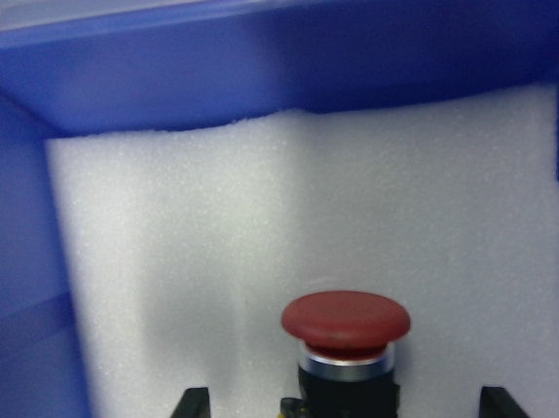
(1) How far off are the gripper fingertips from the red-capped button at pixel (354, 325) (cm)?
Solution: 4.8
